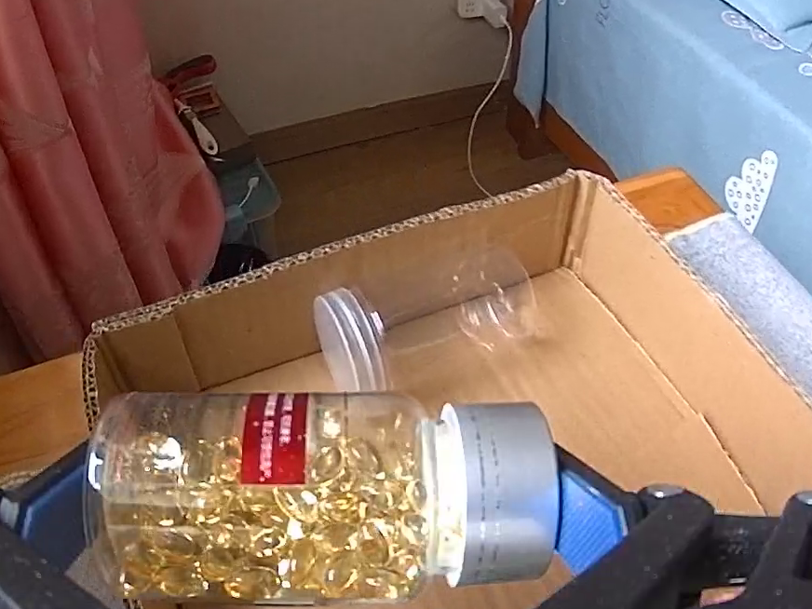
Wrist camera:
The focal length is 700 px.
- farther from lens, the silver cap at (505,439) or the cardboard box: The cardboard box
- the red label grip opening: 1.1 cm
